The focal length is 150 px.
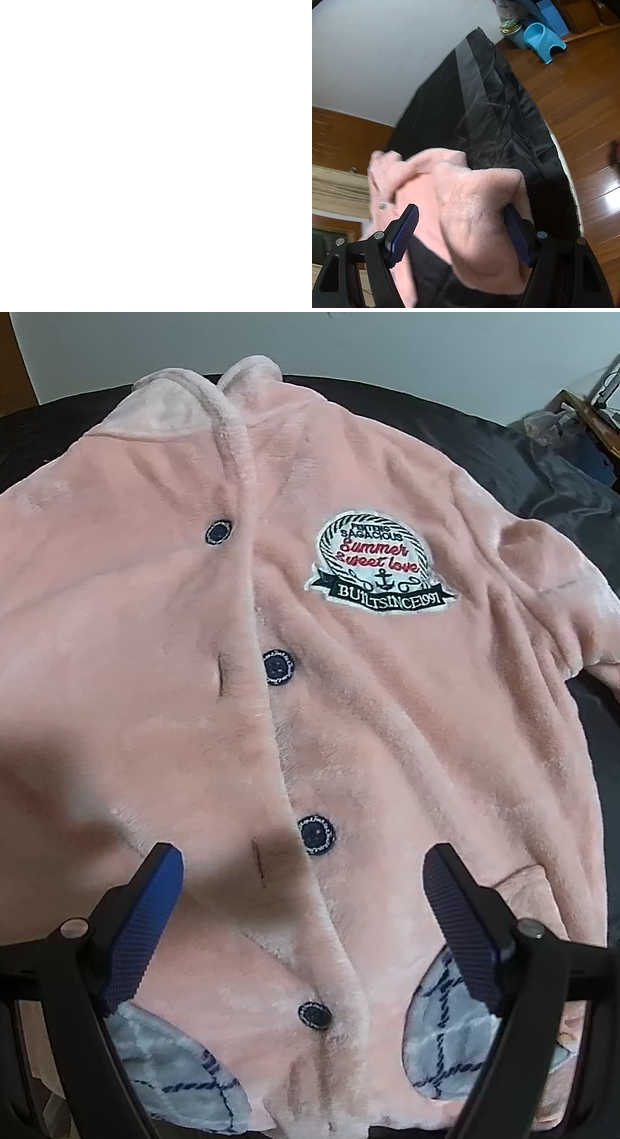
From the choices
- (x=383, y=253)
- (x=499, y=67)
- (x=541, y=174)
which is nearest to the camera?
(x=383, y=253)

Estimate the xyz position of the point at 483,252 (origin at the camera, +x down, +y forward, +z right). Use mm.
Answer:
(77, 96, 15)

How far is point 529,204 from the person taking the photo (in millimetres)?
114

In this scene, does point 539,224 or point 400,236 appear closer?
point 400,236

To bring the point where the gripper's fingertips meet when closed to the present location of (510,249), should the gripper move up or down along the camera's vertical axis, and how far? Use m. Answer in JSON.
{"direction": "down", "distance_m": 0.030}

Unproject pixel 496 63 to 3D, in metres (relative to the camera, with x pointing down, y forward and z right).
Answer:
(-0.140, 0.192, 0.048)

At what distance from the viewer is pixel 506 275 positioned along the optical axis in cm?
8.4

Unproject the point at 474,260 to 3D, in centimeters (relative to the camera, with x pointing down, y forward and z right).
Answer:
(8.5, 9.6, 0.8)

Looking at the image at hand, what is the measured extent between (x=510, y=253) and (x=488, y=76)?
0.735ft

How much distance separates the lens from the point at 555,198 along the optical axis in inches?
3.92

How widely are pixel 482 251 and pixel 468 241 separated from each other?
15mm

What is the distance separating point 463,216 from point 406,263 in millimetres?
280

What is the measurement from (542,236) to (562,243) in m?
0.015

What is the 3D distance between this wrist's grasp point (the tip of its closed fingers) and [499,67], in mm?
189

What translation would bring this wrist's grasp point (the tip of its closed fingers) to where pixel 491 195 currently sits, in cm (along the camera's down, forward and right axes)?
(-1.3, -1.8, 2.5)

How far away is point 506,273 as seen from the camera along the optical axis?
0.277 feet

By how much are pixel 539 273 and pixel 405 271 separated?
34.9 cm

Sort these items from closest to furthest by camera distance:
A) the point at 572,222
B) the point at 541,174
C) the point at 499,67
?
the point at 572,222
the point at 541,174
the point at 499,67

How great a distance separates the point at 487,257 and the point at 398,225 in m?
0.072

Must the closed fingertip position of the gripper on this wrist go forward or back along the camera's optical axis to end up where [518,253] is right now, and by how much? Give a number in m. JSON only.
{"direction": "back", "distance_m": 0.057}

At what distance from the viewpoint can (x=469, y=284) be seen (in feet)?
0.308

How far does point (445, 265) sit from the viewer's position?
17.1 centimetres

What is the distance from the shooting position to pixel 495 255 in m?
0.093

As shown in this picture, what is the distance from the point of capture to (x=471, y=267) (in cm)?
9.6

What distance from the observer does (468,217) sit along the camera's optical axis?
0.364ft

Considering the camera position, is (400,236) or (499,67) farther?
(499,67)

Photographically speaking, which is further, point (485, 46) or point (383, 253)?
point (485, 46)
